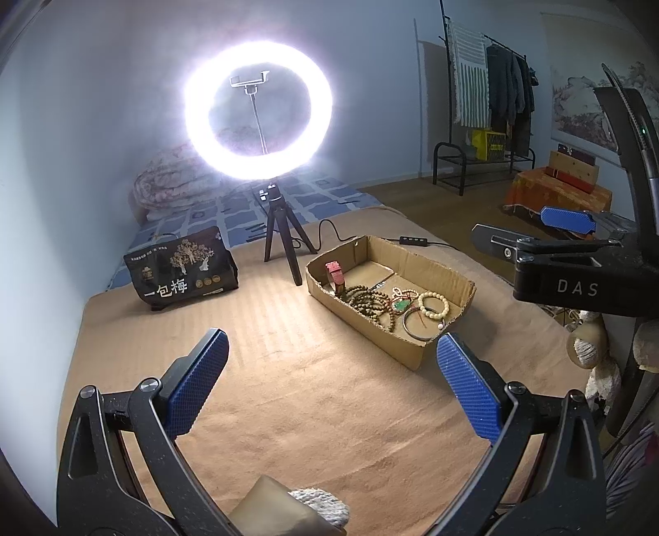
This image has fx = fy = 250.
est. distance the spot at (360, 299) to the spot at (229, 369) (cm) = 25.2
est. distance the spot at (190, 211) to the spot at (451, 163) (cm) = 236.1
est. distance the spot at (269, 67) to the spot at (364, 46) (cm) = 174.0
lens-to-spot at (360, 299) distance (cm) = 44.3
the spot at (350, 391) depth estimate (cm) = 30.8
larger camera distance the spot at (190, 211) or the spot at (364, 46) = spot at (364, 46)
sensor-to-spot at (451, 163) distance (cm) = 224.8
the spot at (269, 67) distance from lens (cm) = 33.9
